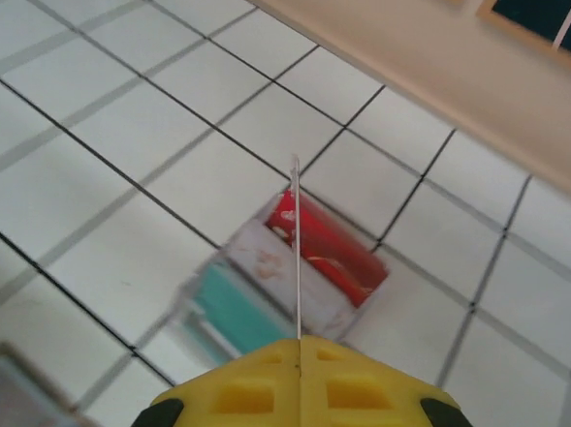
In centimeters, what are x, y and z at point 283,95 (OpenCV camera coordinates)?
(-0.2, -13.2, 43.0)

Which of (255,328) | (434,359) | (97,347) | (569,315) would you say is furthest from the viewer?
(569,315)

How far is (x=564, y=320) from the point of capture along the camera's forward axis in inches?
13.52

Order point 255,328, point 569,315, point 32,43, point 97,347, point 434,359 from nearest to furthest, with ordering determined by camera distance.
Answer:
point 255,328
point 97,347
point 434,359
point 569,315
point 32,43

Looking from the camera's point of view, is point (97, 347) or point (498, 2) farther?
point (498, 2)

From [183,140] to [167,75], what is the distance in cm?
9.4

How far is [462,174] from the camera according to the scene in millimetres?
416

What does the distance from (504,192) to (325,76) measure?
0.799ft

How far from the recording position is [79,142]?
353 mm

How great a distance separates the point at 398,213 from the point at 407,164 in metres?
0.067

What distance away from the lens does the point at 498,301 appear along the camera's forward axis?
342 millimetres

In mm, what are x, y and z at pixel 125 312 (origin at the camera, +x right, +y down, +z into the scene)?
(-118, 73, 283)

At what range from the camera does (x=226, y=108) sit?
1.327ft

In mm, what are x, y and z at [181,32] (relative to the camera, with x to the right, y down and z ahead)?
(-123, -215, 456)

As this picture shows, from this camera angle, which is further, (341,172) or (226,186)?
(341,172)

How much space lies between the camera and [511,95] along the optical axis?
422 millimetres

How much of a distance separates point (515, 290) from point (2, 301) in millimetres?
424

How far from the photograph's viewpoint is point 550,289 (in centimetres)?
35.9

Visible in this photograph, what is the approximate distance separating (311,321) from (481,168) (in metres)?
0.295

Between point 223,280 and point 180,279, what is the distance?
0.067 metres

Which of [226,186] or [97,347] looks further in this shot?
[226,186]

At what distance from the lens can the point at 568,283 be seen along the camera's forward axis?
36.7 centimetres

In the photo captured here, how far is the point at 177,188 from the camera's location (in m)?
0.345
